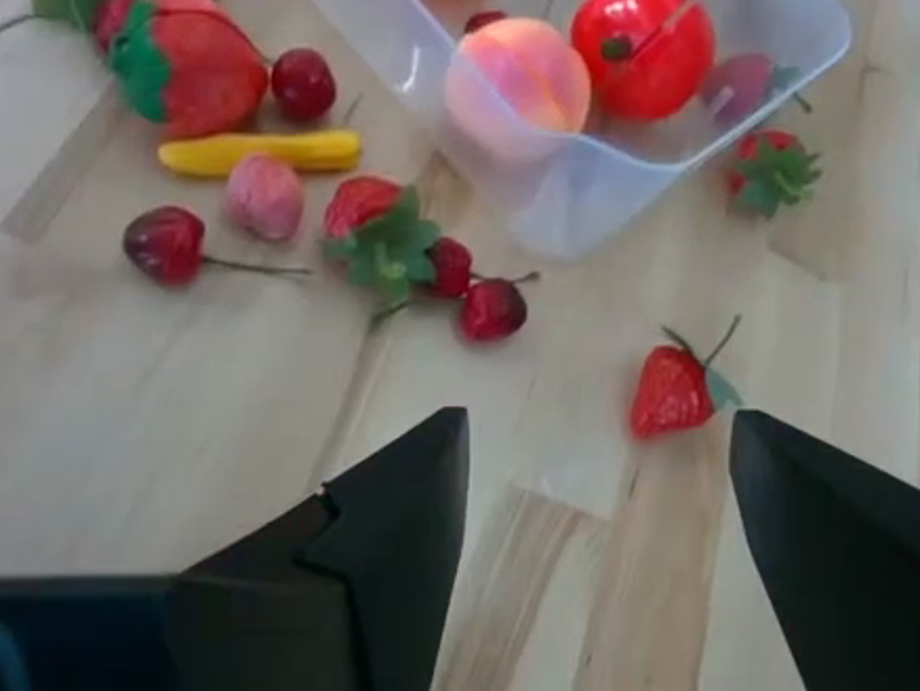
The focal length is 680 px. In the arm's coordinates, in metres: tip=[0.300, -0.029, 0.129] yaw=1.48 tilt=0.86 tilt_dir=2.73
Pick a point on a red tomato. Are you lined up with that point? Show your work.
Red tomato: pixel (645, 41)
Where the gripper would land, going straight down: (433, 545)
Gap right in the picture ≈ 0.058 m
Gap up in the picture ≈ 0.183 m
Picture right, in the arm's axes = (cos(yaw), sin(yaw)) = (cos(1.48), sin(1.48)) = (0.091, 0.996)
Picture up, in the arm's axes = (-sin(yaw), cos(yaw)) = (-0.996, 0.091)
Move = gap right * picture right + gap up * picture up = 0.058 * (0.091, 0.996) + 0.183 * (-0.996, 0.091) = (-0.177, 0.074) m
Target = tip + move = (0.300, -0.029) + (-0.177, 0.074) = (0.123, 0.045) m
Distance to move = sqrt((-0.177)^2 + 0.074^2) = 0.192 m
Lined up (within 0.02 m)? 0.192 >= 0.02, so no
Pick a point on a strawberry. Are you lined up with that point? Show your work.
Strawberry: pixel (771, 175)
Where the gripper would land, going straight down: (433, 545)
Gap right in the picture ≈ 0.132 m
Gap up in the picture ≈ 0.158 m
Picture right, in the arm's axes = (cos(yaw), sin(yaw)) = (cos(1.48), sin(1.48)) = (0.091, 0.996)
Picture up, in the arm's axes = (-sin(yaw), cos(yaw)) = (-0.996, 0.091)
Move = gap right * picture right + gap up * picture up = 0.132 * (0.091, 0.996) + 0.158 * (-0.996, 0.091) = (-0.145, 0.146) m
Target = tip + move = (0.300, -0.029) + (-0.145, 0.146) = (0.155, 0.117) m
Distance to move = sqrt((-0.145)^2 + 0.146^2) = 0.206 m
Lined up (within 0.02 m)? 0.206 >= 0.02, so no
